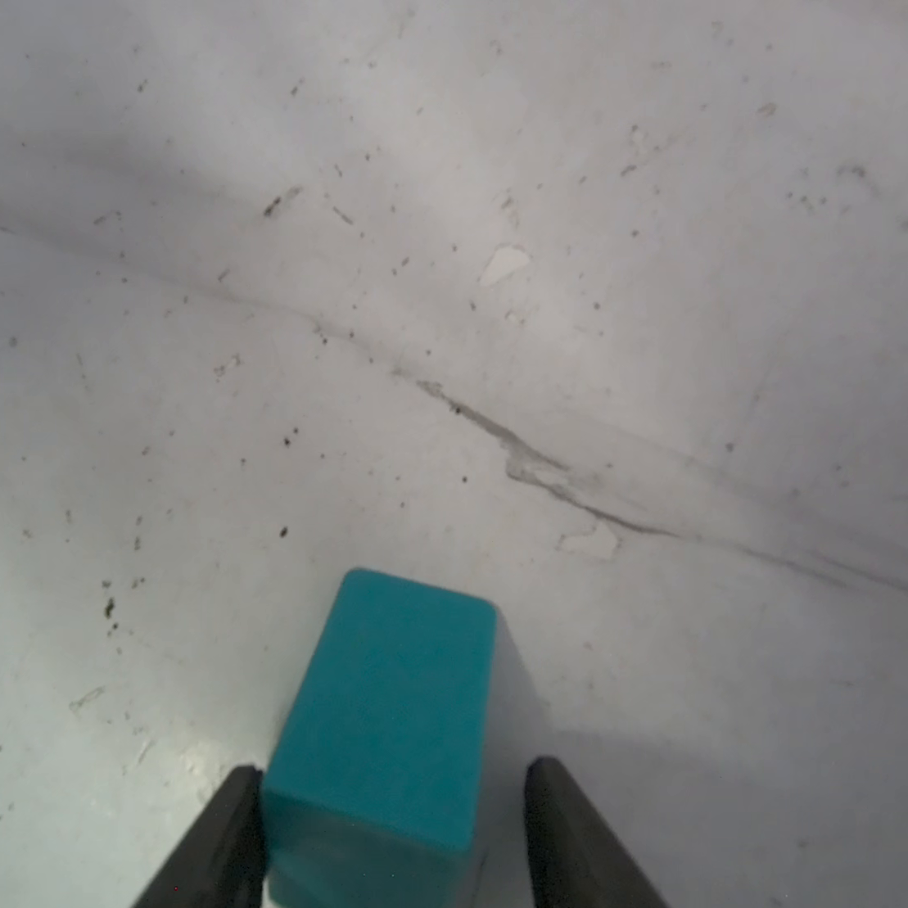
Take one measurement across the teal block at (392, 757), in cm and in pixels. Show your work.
Actual size ≈ 3.0 cm
Edge pixels: (286, 720), (479, 789)
Size in the image = sqrt((479 - 286)^2 + (789 - 720)^2) = 205 px
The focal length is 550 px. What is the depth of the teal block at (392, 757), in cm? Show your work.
Depth = focal length * actual size / size in the image = 550 * 3.0 / 205 = 8.0 cm
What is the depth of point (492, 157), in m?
0.12
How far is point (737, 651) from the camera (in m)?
0.10
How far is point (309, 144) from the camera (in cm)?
12.6
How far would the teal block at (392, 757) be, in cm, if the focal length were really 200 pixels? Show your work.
Depth = focal length * actual size / size in the image = 200 * 3.0 / 205 = 2.9 cm
